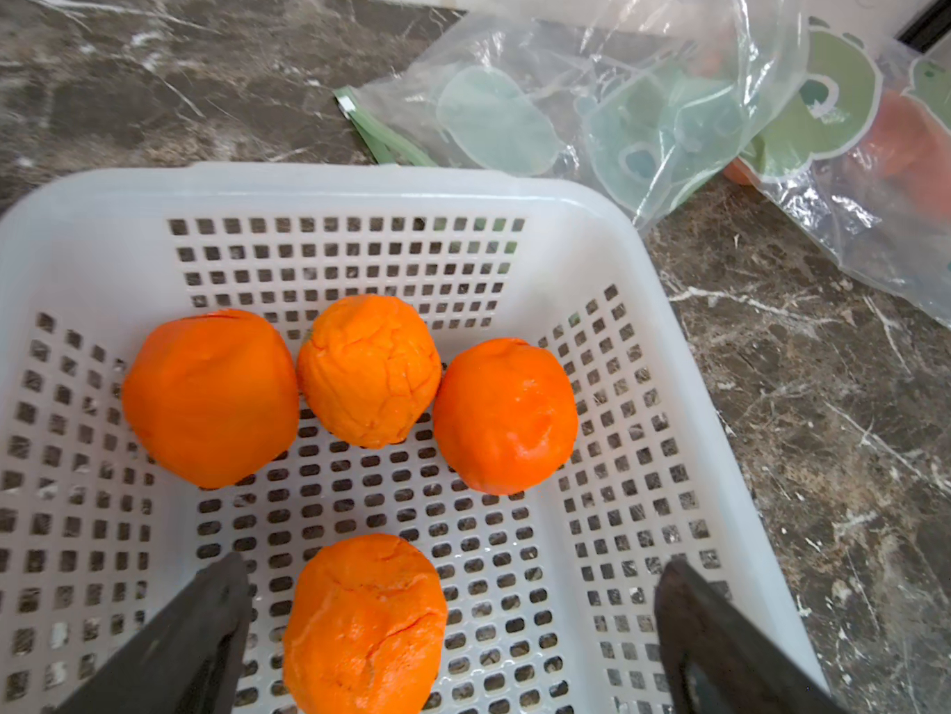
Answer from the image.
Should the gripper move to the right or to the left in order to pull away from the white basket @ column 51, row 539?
Right
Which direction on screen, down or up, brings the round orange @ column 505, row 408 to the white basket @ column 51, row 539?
Down
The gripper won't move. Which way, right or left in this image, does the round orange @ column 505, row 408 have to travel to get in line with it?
Left
